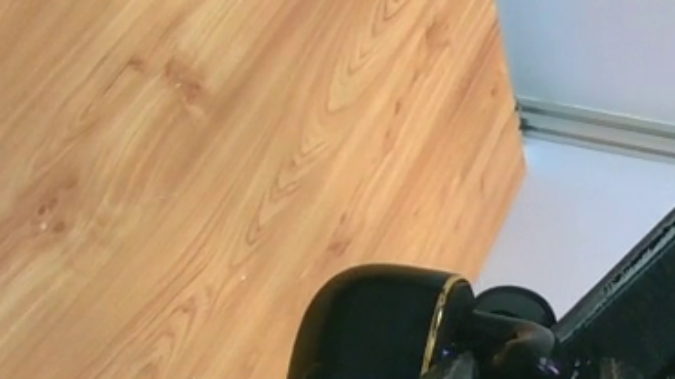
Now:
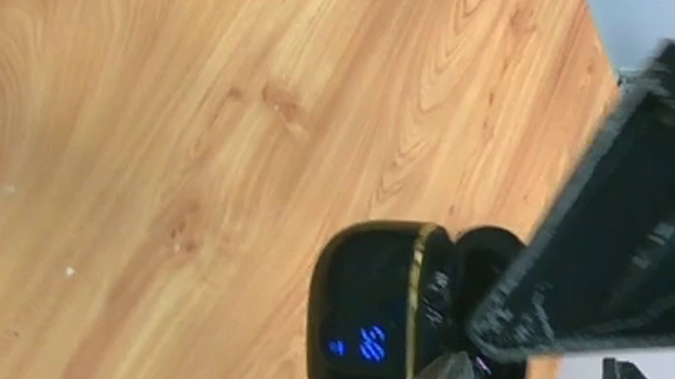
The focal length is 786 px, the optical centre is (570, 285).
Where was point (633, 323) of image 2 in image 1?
moved
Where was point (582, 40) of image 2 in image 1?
[490, 63]
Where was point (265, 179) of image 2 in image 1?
[154, 161]
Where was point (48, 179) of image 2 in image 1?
out of view
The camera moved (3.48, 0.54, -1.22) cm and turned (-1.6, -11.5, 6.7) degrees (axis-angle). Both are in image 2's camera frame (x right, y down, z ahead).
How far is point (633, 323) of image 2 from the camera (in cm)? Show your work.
In image 1: it moved, so can't triangulate
Depth ≈ 17.7 cm
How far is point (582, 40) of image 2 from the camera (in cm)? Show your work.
In image 1: (490, 63)
Lens distortion: small
With the camera's turn undone = (490, 63) rotated by (1.6, 11.5, -6.7) degrees = (621, 42)
Parallax in x = 621 - 582 = 39 px
Pixels from centre = 621 - 570 = 51 px
Depth = (focal length × move right - pixels from centre × move ahead) / parallax = (786 × 3.48 - 51 × (-1.22)) / 39 = (2735.28 - (-62.22)) / 39 = 2797.5 / 39 = 71.7 cm
